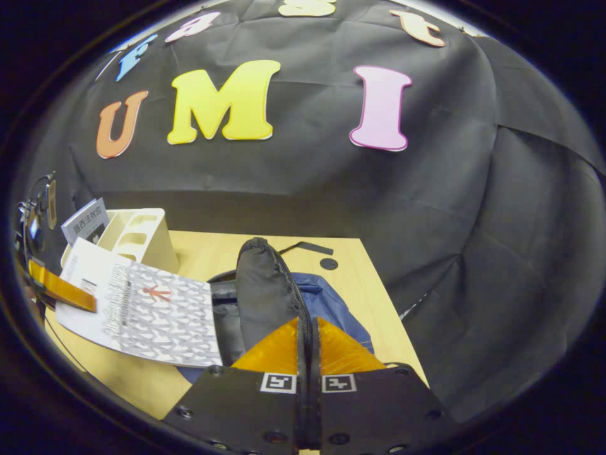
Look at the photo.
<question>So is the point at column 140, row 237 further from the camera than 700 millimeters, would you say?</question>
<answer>No.</answer>
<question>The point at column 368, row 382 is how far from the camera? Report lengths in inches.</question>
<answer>Approximately 2.1 inches.</answer>
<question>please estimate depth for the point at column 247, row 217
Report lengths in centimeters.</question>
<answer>Approximately 67.7 centimeters.</answer>
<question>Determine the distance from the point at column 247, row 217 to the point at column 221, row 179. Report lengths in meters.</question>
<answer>Approximately 0.171 meters.</answer>
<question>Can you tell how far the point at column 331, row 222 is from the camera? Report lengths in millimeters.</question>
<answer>Approximately 694 millimeters.</answer>
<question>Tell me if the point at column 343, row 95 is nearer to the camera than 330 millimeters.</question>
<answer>No.</answer>
